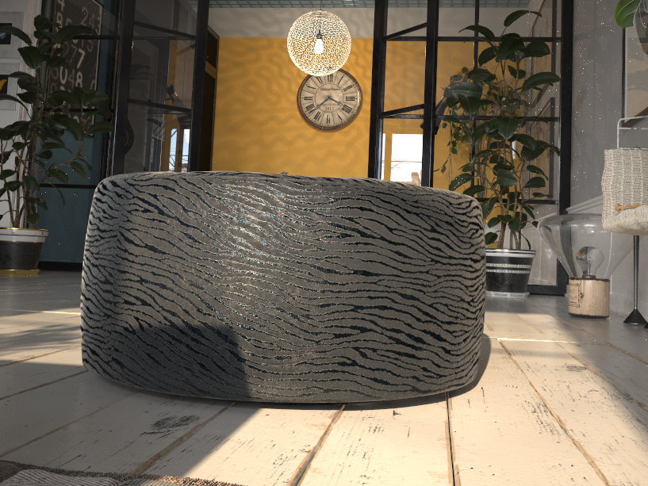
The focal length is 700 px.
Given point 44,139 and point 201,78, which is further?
point 201,78

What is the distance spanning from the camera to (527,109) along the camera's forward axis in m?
4.81

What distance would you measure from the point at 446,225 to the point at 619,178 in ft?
5.39

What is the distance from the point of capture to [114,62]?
5.29 metres

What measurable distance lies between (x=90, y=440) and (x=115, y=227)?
36cm

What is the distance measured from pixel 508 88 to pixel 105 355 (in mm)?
4273

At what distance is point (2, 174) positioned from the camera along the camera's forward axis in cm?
455

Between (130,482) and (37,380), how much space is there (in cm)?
61

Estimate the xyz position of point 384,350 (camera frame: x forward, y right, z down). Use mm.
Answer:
(1014, 86, 152)

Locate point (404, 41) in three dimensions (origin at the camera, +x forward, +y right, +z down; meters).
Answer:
(4.74, 0.56, -1.39)

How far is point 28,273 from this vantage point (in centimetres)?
462

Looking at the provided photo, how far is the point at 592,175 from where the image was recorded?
160 inches

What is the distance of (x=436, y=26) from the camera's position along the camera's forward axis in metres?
4.49

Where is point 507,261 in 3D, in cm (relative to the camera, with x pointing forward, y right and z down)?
(428, 112, 11)

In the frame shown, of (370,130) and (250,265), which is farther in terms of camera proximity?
(370,130)

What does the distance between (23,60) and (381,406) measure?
504 cm

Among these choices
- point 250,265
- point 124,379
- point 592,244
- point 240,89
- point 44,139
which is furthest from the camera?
point 240,89

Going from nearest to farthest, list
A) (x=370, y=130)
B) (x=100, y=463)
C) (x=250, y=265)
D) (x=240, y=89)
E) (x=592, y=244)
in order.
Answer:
(x=100, y=463) → (x=250, y=265) → (x=592, y=244) → (x=370, y=130) → (x=240, y=89)

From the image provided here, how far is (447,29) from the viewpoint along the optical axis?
16.1 ft

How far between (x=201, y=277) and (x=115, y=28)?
4838 millimetres

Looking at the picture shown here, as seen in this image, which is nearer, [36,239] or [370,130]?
[36,239]

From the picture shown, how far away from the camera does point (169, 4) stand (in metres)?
5.01

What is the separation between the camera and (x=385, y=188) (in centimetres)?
103
